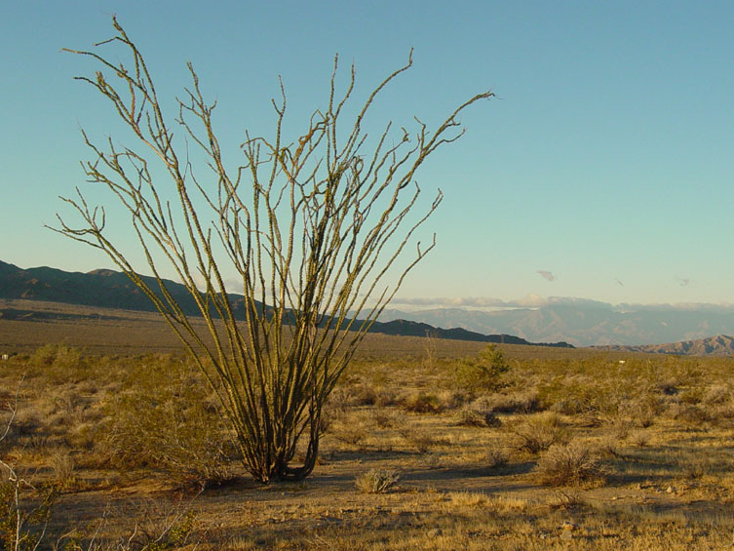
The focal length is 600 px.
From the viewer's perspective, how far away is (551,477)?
8565 mm

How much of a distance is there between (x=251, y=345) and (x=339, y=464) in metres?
3.59

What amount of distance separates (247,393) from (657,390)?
18.6 meters

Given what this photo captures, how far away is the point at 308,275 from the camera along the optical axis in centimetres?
707

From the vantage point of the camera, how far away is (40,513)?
4699mm

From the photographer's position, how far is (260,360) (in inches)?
279

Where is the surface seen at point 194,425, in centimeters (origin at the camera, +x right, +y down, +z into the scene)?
(-239, 208, 828)

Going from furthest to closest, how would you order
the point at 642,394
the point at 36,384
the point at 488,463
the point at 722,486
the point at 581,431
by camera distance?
the point at 36,384 → the point at 642,394 → the point at 581,431 → the point at 488,463 → the point at 722,486

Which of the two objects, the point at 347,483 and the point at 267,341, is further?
the point at 347,483

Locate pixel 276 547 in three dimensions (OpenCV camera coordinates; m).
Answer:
(-0.83, 2.48, 5.46)

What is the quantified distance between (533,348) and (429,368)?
4478 centimetres

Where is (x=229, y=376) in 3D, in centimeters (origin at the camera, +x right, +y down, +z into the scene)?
(-163, 120, 710)

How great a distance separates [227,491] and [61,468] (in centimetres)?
247

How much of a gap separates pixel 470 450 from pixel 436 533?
18.9ft

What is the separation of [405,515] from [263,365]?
7.85ft

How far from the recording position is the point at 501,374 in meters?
23.3

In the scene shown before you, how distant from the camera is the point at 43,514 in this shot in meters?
4.75

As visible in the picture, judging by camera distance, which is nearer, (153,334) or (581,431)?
(581,431)

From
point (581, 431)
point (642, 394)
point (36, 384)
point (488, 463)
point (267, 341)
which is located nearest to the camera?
point (267, 341)

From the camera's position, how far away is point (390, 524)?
246 inches

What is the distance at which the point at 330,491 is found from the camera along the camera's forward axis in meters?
7.78

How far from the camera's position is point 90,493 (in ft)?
25.8

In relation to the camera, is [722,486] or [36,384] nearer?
[722,486]
